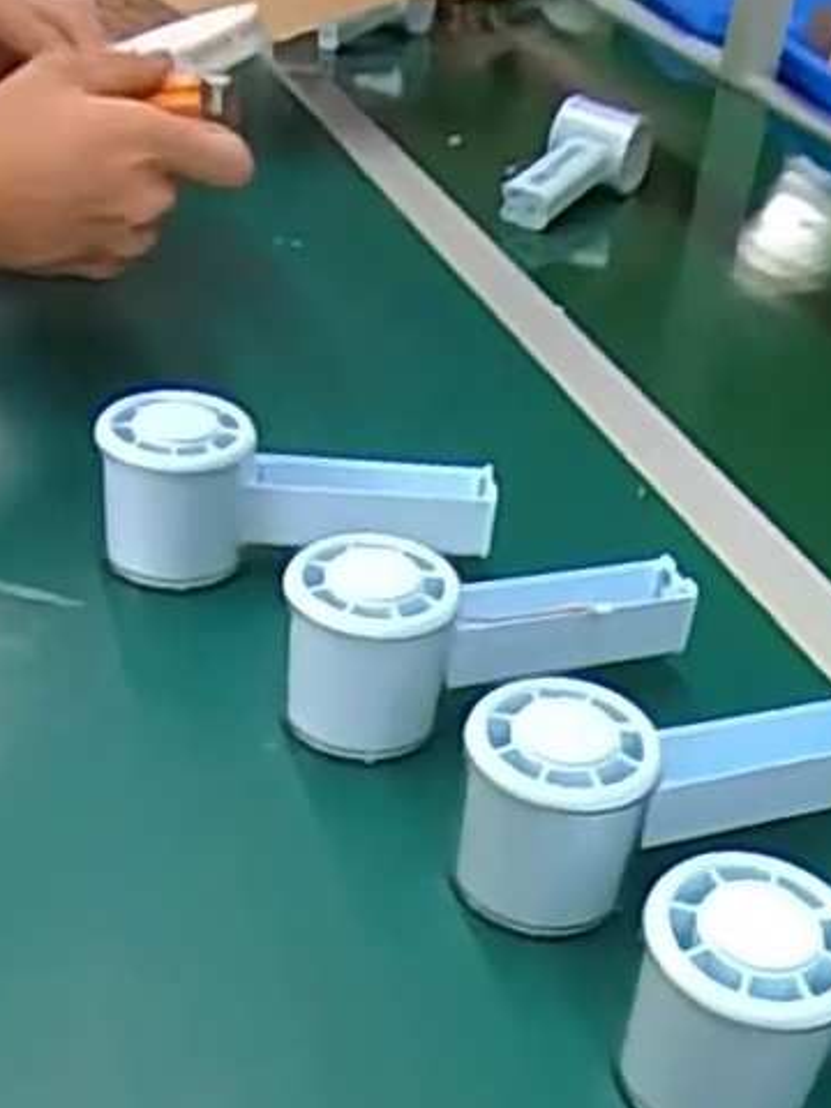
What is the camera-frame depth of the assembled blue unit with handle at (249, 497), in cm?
56.7
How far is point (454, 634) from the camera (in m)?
0.490
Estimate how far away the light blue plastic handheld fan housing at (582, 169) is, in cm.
99.7
